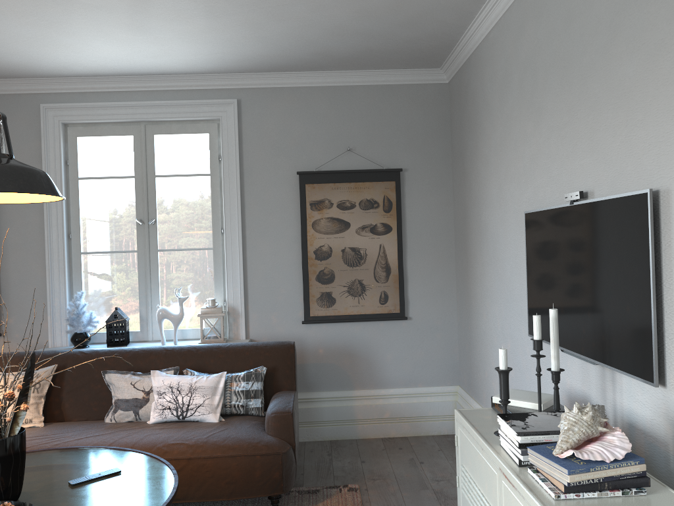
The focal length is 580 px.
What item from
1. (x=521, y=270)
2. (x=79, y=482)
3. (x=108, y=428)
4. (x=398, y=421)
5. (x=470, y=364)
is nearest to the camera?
(x=79, y=482)

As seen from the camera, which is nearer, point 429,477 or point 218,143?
point 429,477

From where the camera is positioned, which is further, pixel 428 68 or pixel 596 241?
pixel 428 68

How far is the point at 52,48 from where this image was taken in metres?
3.65

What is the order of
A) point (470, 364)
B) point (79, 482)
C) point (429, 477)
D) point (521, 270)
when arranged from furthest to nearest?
point (470, 364)
point (429, 477)
point (521, 270)
point (79, 482)

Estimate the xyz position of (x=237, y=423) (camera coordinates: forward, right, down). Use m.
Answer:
(3.35, -0.57, 1.00)

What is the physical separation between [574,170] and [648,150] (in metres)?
0.52

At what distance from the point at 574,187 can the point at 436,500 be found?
1.92 metres

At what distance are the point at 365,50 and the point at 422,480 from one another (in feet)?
9.09

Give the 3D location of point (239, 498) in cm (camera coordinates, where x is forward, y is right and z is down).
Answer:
(304, -51, 130)

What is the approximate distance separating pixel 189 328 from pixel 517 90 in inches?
112

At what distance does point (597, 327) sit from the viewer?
214cm

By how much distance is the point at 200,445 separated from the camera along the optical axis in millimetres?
3087

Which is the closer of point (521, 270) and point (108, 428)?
point (521, 270)

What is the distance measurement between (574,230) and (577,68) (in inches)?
25.3

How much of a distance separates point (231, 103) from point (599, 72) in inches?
112

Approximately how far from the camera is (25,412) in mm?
2239

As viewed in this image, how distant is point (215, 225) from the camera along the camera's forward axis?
4.40m

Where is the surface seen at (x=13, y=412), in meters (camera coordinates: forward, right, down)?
(2.24, -1.24, 0.63)

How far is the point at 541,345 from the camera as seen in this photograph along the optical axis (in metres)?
1.95

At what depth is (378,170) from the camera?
4.36 meters

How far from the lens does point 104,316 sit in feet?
14.4

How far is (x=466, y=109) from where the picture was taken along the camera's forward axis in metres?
3.97
